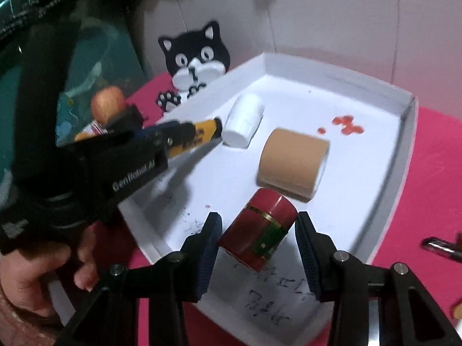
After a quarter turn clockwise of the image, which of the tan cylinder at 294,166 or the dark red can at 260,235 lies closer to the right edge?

the tan cylinder

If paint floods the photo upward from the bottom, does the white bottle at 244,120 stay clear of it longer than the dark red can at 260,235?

yes

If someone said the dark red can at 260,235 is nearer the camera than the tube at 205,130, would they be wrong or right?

right

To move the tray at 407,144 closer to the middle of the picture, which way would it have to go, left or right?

left

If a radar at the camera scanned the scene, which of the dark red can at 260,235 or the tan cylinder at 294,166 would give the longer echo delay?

the tan cylinder

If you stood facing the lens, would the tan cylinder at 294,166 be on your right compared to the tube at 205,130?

no

